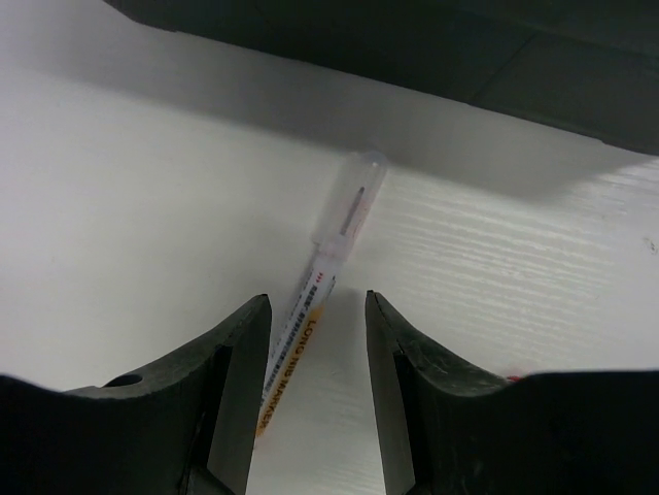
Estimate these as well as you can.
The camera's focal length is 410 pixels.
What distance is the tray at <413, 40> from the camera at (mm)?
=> 110
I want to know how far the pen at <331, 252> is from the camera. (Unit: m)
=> 0.17
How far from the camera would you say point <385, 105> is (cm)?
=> 16
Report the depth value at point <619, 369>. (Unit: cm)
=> 16
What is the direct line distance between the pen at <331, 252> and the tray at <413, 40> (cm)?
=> 8
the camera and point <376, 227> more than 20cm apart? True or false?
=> False
